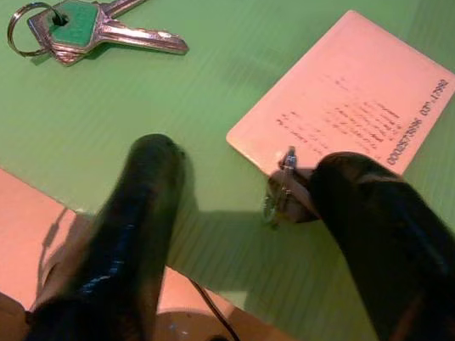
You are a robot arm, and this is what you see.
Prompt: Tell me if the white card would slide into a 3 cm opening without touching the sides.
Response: Nope.

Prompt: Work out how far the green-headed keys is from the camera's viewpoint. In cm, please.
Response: 13.0 cm.

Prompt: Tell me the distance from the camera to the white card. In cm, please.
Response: 12.5 cm.

